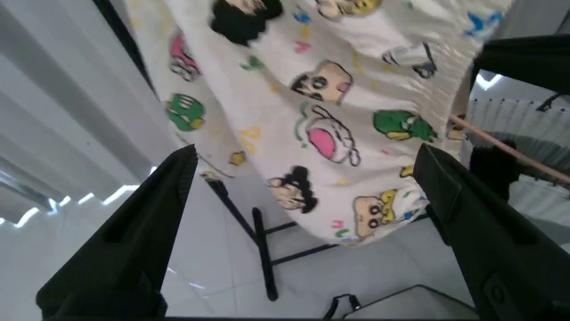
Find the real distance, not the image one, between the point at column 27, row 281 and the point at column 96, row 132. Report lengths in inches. I'd say 32.7 inches.
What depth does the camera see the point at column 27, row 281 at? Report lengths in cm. About 133.9 centimeters.
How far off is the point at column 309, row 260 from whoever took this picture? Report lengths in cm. It's roughly 118.7 centimeters from the lens.
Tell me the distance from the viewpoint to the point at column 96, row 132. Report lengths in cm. I'd estimate 114.8 centimeters.
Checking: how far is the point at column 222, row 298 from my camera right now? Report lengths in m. Approximately 1.163 meters.
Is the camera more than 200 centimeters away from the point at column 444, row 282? no
